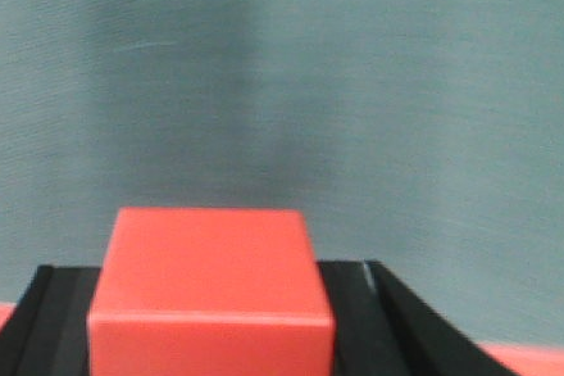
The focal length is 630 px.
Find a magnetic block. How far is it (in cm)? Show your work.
Pixel: (210, 340)
Endpoints: (89, 335), (333, 335)
Size in the image = 333 - 89 = 244 px
Actual size: about 3.4 cm
Distance = focal length * actual size / size in the image = 630 * 3.4 / 244 = 8.8 cm
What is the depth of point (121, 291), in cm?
9.0
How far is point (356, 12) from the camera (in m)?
0.212
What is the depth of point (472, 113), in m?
0.198
